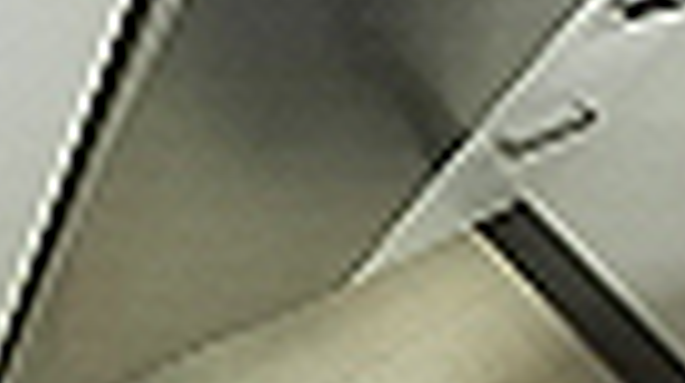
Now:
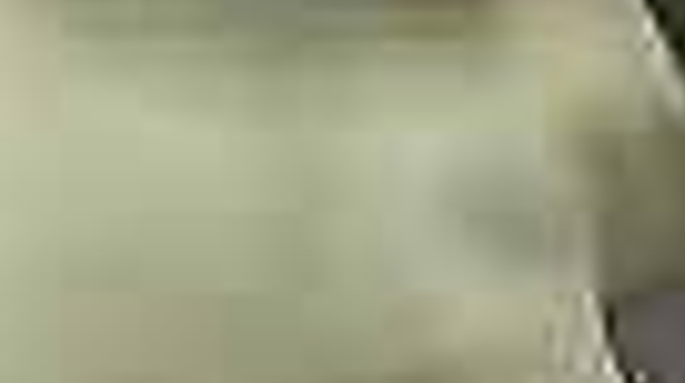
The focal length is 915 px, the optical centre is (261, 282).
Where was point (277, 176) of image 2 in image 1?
out of view
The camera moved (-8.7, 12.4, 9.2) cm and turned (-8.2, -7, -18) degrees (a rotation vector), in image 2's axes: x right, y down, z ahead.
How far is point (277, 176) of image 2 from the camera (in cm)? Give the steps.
Same point in image 1: out of view, so can't triangulate
Depth by eye ≈ 105.8 cm
